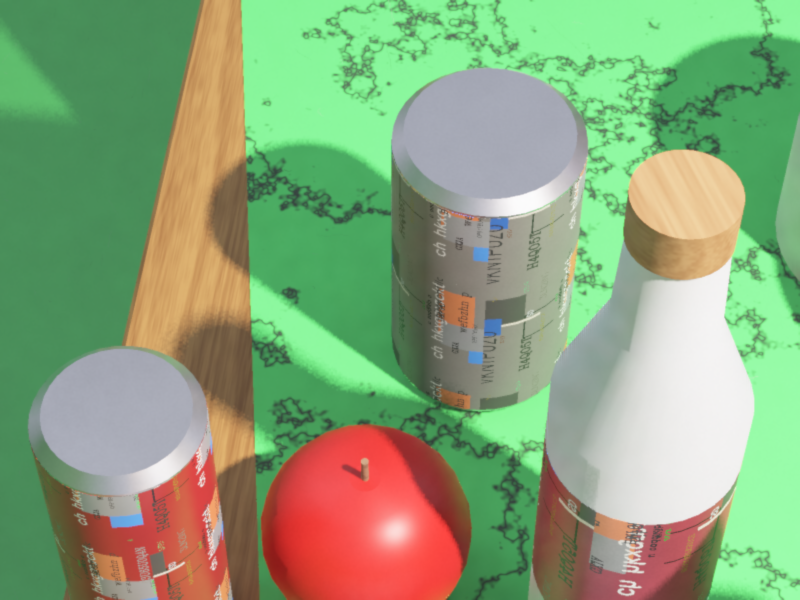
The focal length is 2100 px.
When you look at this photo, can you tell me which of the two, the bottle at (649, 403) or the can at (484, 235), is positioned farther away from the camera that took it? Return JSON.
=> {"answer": "can"}
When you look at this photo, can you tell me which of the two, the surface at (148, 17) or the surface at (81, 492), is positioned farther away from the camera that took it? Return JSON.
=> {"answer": "surface at (148, 17)"}
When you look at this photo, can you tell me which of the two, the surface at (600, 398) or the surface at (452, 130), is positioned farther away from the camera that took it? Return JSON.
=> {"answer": "surface at (452, 130)"}
